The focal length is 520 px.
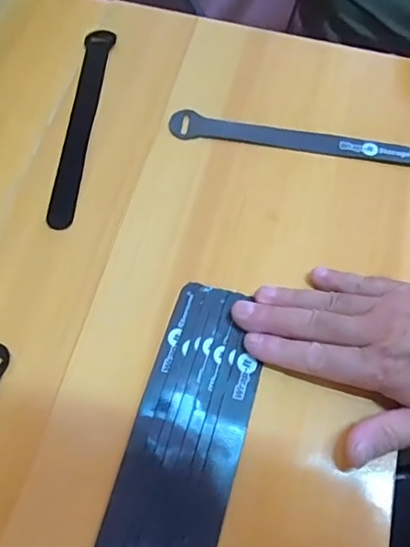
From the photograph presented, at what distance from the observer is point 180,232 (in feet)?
1.24

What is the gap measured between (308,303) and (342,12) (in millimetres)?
495

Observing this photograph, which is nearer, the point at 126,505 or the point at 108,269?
the point at 126,505

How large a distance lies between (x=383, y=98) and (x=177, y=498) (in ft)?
1.32

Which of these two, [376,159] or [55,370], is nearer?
[55,370]

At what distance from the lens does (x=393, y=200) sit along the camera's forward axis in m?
0.39

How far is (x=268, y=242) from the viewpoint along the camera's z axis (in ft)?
1.24

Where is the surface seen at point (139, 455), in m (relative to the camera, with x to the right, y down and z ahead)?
(-0.039, 0.110, 0.313)

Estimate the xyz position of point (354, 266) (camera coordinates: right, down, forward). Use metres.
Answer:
(0.108, -0.005, 0.366)

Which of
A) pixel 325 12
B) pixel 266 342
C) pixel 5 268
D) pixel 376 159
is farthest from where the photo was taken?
pixel 325 12

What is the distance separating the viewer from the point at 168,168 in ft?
1.31

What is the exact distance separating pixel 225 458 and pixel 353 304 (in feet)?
0.41

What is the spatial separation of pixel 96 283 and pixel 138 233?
4.9cm

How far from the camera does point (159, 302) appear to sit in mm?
359

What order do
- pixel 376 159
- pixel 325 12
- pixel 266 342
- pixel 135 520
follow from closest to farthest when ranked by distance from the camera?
1. pixel 135 520
2. pixel 266 342
3. pixel 376 159
4. pixel 325 12

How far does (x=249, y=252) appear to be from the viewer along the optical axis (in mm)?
374

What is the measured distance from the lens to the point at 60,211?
1.264ft

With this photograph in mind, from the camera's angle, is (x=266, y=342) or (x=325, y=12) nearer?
(x=266, y=342)

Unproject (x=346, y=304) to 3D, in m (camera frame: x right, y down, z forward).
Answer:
(0.092, 0.020, 0.329)

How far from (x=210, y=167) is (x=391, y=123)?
0.23m

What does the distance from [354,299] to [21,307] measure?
22.1 cm

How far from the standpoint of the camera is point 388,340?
303 mm

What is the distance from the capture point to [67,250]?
0.37 meters
